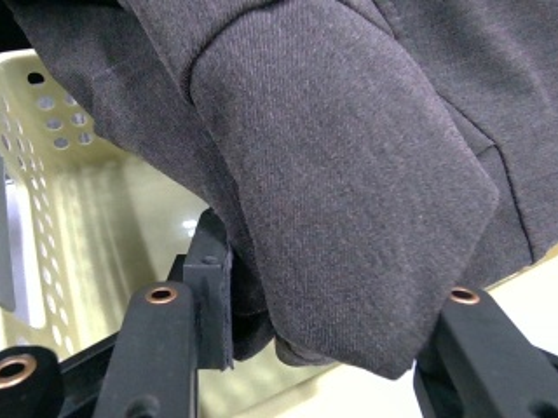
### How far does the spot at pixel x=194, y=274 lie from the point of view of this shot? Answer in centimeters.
7.8 cm from the camera.

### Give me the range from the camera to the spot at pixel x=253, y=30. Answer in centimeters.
6.7 cm from the camera.

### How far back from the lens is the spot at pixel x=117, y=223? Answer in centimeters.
23.5 cm, roughly.

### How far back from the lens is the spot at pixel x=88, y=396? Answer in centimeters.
That's 6.2 cm.

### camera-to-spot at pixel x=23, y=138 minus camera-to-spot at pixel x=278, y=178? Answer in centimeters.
By about 13.7 cm.

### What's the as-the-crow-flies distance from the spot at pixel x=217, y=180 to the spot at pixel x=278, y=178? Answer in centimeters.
Approximately 2.1 cm.

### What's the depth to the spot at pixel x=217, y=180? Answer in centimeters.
It's roughly 8.4 cm from the lens.

